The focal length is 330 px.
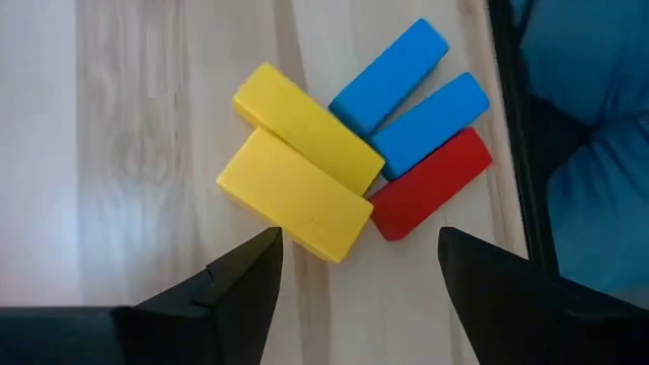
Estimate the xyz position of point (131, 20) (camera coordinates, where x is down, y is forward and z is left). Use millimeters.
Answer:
(-77, 152, 92)

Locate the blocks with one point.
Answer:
(305,152)

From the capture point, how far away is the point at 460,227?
18.7 cm

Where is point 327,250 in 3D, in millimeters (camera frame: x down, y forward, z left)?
(26, 133, 0)

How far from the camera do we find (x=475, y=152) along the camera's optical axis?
0.582 feet

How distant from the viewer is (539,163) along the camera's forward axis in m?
0.206

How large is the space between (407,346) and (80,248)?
15.8 cm

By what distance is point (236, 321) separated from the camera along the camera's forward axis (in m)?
0.068

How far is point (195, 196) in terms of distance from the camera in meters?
0.150

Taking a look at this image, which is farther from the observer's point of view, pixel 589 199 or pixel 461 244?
pixel 589 199

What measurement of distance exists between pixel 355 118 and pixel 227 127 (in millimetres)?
62

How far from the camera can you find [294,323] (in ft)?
0.507

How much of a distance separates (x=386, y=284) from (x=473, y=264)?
0.096 metres

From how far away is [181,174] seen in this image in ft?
0.489

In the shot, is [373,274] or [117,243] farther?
[373,274]

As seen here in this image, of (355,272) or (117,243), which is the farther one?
(355,272)

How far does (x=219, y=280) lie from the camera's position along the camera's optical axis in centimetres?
6.8

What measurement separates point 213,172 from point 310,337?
90 mm
